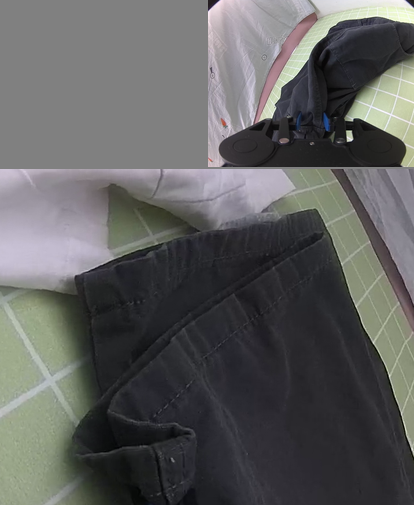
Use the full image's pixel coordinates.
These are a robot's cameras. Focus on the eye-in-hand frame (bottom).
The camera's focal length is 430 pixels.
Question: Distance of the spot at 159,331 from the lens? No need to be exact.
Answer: 0.18 meters, roughly.

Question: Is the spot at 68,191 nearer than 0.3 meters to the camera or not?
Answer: Yes

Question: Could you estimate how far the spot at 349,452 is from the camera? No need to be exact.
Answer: Around 0.26 meters.

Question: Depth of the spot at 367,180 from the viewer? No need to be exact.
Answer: Somewhere near 0.44 meters.

